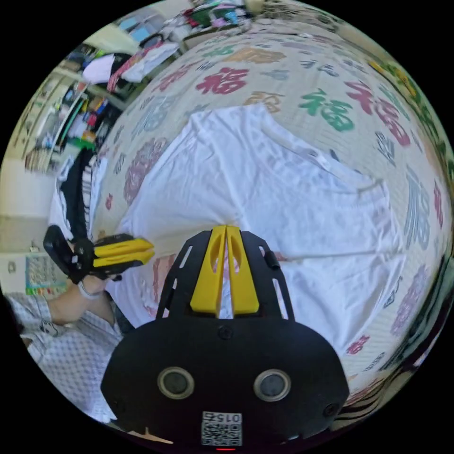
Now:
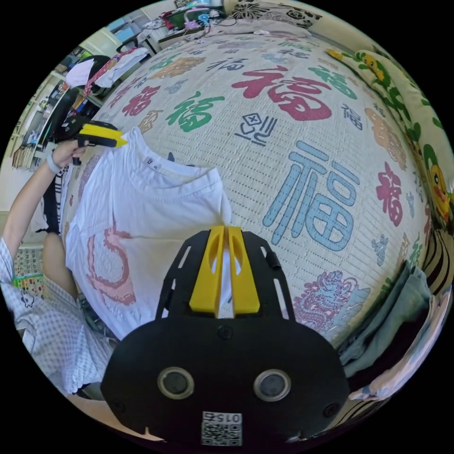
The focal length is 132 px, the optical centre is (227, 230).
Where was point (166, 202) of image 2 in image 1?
[342, 210]
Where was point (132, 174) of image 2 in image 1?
[271, 165]
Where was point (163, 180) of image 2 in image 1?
[333, 182]
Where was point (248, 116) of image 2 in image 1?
[378, 133]
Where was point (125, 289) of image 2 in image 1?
hidden
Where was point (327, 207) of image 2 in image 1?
out of view
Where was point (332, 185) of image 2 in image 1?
out of view
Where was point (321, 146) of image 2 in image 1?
out of view
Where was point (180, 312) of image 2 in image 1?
on the gripper
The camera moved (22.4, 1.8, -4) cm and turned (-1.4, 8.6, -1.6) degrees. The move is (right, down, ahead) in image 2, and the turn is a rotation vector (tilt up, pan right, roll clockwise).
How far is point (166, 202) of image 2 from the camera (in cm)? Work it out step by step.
In image 1: (342, 210)
Lens distortion: too large to triangulate
Estimated depth ≈ 19.2 cm
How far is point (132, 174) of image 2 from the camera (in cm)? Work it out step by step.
In image 1: (271, 165)
Lens distortion: too large to triangulate
Estimated depth ≈ 20.7 cm
